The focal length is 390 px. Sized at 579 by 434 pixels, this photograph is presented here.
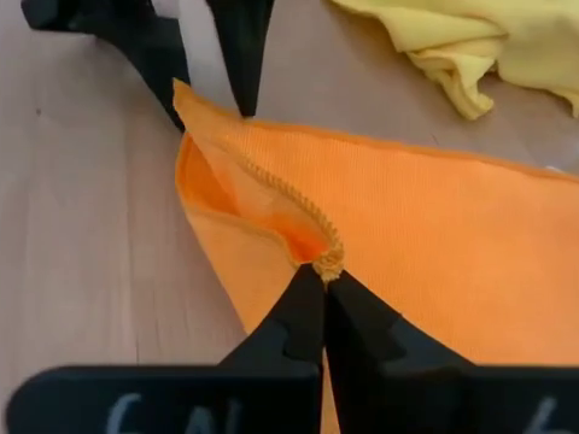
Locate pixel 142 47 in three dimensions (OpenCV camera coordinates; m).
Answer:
(-0.084, -0.097, 0.224)

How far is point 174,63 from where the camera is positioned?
229mm

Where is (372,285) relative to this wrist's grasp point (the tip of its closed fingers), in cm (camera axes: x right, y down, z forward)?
(3.3, 1.8, 10.0)

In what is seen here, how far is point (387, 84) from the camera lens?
0.987ft

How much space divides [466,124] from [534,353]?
16.8cm

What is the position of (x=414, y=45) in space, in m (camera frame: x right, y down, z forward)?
(0.095, -0.131, 0.296)

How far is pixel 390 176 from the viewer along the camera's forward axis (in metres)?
0.252

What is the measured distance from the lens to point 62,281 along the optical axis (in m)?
0.186

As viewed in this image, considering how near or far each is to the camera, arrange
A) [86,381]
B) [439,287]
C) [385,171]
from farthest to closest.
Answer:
[385,171]
[439,287]
[86,381]

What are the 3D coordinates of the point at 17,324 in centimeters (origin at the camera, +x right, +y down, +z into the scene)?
(-12.1, 4.8, 17.3)

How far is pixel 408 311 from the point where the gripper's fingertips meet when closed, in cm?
11.4

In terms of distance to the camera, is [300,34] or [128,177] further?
[300,34]

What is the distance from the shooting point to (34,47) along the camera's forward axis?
0.256m

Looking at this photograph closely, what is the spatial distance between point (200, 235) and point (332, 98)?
14.8 cm

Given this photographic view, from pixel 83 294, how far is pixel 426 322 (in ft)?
0.562

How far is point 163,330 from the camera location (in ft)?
0.599

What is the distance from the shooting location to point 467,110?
28.9 centimetres

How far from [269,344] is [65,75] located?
257 millimetres

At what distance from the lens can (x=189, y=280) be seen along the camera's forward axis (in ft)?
0.649

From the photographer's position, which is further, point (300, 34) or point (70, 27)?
point (300, 34)

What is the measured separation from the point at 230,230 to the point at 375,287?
0.271 feet

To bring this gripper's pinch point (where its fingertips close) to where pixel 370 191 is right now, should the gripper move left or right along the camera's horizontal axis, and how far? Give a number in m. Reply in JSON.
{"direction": "right", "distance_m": 0.040}

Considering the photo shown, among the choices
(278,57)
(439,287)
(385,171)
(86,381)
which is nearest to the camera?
(86,381)

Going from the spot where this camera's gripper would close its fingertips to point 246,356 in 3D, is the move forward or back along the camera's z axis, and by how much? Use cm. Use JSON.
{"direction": "back", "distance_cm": 4.9}

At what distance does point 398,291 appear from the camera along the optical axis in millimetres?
211

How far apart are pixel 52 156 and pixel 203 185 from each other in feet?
0.287

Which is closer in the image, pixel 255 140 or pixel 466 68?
pixel 255 140
